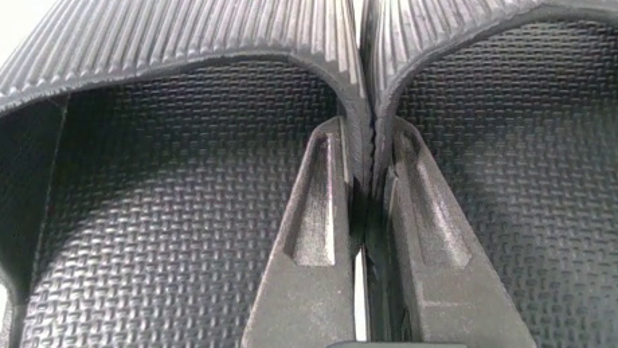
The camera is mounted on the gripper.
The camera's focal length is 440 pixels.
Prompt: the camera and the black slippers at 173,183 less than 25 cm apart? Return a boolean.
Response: true

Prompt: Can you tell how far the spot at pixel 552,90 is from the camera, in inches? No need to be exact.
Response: I'd estimate 5 in.

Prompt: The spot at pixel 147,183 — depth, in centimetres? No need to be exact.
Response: 13 cm or so.

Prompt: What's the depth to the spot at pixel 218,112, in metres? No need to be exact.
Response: 0.13 m.

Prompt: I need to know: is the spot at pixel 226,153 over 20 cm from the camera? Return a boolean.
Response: false

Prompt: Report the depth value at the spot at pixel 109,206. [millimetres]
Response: Estimated at 120 mm.

